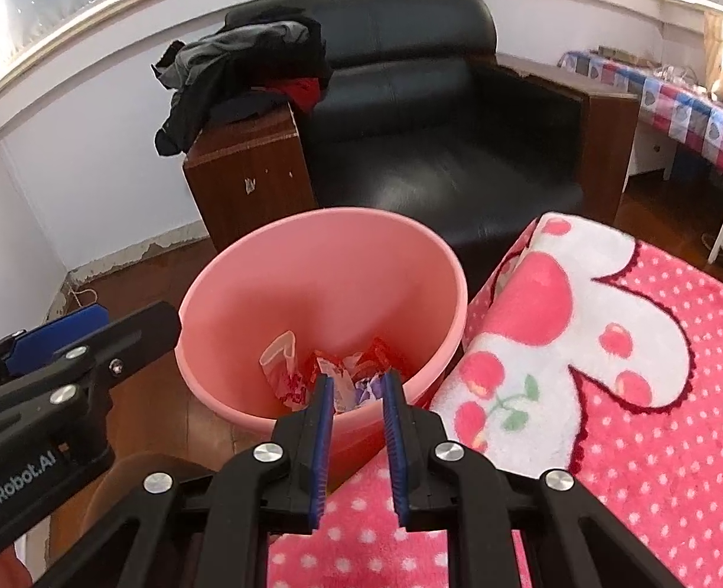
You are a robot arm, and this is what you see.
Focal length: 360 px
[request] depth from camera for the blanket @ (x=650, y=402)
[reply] 18.8 centimeters.
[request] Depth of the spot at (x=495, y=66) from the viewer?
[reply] 78.0 centimeters.
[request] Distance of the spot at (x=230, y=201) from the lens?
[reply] 52.3 centimeters.
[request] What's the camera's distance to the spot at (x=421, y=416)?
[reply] 9.6 centimeters.
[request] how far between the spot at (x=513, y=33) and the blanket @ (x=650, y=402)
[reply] 148.6 centimeters.
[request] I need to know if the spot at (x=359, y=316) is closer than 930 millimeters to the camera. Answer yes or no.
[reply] Yes.
